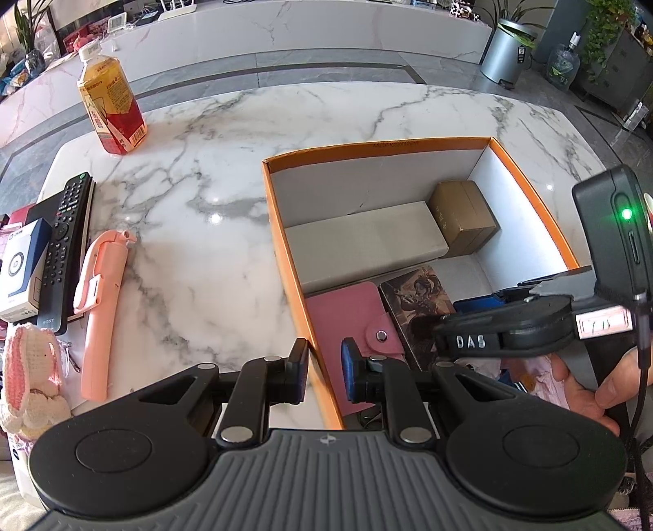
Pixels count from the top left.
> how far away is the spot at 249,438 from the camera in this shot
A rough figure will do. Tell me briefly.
The camera is 6 centimetres from the spot at 249,438.
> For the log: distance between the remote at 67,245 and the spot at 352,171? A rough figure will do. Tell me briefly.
The distance is about 32 centimetres.
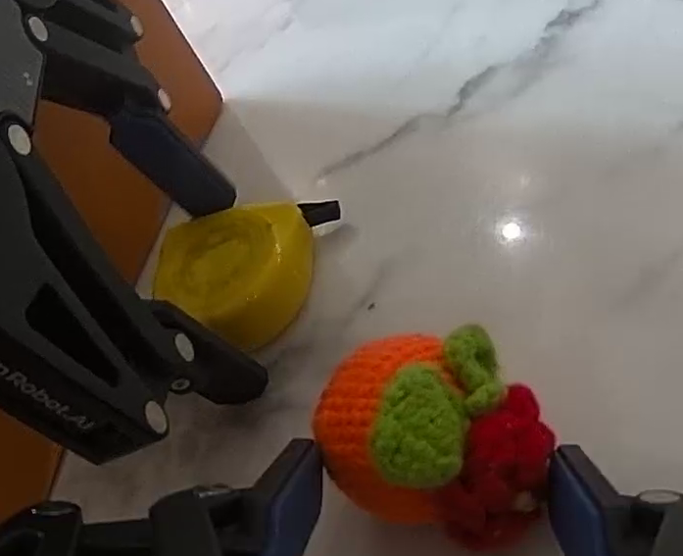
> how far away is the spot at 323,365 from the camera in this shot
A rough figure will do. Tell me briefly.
The camera is 21 centimetres from the spot at 323,365.
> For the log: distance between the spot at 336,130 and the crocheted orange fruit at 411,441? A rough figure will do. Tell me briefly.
The distance is about 17 centimetres.
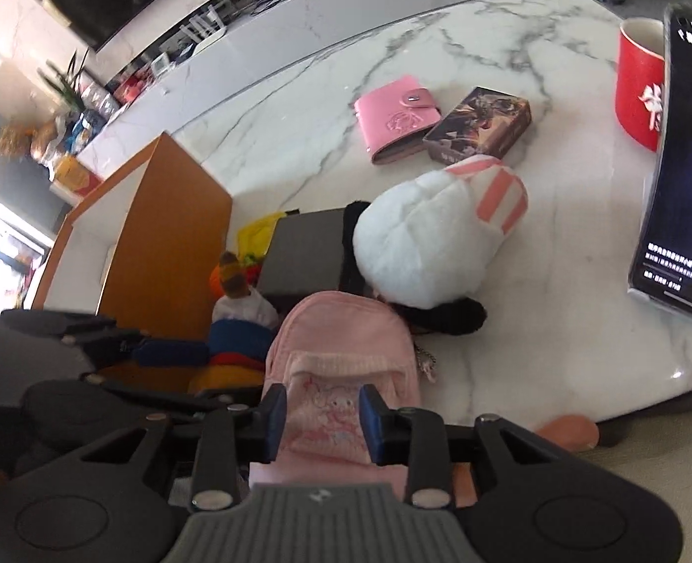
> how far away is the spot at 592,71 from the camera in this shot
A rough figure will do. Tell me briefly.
The camera is 27 centimetres from the spot at 592,71.
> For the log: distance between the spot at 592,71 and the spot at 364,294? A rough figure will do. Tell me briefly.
The distance is about 33 centimetres.
